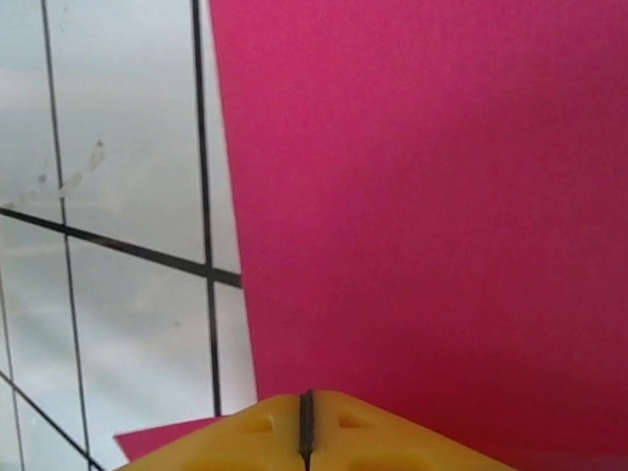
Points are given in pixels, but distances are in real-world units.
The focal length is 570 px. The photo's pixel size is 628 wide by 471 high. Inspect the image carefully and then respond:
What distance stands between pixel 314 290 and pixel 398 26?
0.183 ft

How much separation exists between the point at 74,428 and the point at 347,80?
0.22 meters

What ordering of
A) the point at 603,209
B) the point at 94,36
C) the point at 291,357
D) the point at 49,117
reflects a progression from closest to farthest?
1. the point at 603,209
2. the point at 291,357
3. the point at 94,36
4. the point at 49,117

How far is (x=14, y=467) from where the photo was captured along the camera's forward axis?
33.5 cm

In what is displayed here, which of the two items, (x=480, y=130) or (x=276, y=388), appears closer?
(x=480, y=130)

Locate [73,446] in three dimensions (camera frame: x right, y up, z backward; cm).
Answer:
(-11.0, -9.6, -25.5)

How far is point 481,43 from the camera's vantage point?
0.282 feet

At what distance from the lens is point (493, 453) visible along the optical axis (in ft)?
0.32

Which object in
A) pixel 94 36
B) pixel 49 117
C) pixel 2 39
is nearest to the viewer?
pixel 94 36

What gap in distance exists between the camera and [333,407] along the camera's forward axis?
84mm

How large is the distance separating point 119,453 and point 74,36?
15.6cm

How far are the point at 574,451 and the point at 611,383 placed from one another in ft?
0.04

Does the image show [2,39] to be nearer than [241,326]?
No

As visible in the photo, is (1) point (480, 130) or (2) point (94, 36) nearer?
(1) point (480, 130)

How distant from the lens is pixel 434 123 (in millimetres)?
94

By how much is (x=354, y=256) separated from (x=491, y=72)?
0.04m

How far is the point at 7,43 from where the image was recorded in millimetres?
237

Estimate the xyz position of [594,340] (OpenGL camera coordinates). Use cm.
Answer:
(4.0, -1.5, -8.1)

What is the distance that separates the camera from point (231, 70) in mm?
130

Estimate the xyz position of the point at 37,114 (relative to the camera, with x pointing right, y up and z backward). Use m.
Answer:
(-0.113, 0.049, -0.224)

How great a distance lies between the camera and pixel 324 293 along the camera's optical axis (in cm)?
11.9

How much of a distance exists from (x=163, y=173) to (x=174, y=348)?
0.177ft

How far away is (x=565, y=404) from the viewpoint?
8.6 cm
